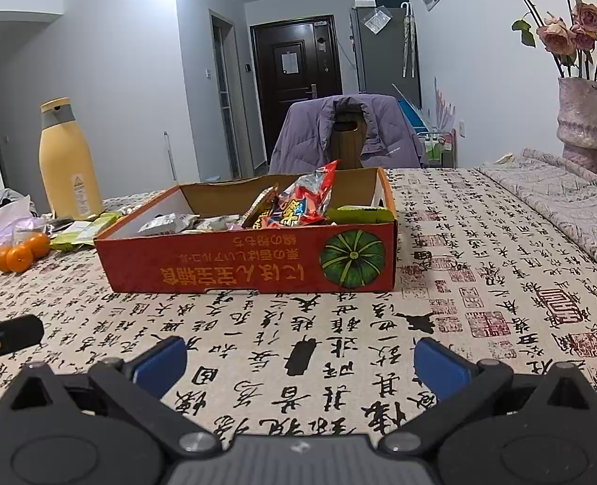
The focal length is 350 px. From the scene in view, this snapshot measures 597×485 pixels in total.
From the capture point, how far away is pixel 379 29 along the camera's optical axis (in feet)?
8.567

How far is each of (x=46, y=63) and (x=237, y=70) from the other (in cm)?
229.1

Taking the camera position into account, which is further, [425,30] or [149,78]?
[149,78]

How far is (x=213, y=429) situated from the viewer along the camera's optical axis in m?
0.191

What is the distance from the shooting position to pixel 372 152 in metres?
1.256

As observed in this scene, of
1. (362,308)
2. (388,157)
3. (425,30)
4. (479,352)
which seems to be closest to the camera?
(479,352)

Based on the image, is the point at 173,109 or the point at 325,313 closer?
the point at 325,313

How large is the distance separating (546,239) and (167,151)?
297.1cm

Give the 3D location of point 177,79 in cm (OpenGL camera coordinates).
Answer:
(-101.1, 137.8, -258.0)

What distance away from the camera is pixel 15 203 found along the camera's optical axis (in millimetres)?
561

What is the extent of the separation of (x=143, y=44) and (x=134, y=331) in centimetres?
305.5

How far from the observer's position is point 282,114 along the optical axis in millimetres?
4655

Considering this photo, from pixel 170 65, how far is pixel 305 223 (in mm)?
2876

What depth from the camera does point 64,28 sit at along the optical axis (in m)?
2.391

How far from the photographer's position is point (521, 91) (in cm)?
99.3

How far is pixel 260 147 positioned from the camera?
4.744m

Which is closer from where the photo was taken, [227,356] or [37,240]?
[227,356]

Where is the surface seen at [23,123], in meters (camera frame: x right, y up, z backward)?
(-3.041, 1.365, -2.810)

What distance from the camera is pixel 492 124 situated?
4.357ft

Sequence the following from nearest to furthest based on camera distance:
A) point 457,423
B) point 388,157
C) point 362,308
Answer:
point 457,423 → point 362,308 → point 388,157

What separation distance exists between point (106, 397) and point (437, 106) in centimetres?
262.5

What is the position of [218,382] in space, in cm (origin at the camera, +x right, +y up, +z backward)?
(-5.8, -9.9, -23.2)

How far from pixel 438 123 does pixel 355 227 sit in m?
2.352
